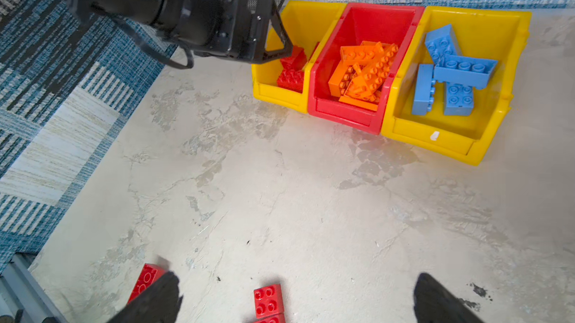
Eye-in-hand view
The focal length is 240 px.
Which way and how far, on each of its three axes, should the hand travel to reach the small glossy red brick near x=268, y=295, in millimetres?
Left: 33 millimetres, down: 202 millimetres and forward: 139 millimetres

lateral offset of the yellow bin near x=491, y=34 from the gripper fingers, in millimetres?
Right: 264 millimetres

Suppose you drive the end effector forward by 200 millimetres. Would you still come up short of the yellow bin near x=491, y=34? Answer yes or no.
Yes

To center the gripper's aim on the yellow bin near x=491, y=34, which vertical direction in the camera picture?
Up

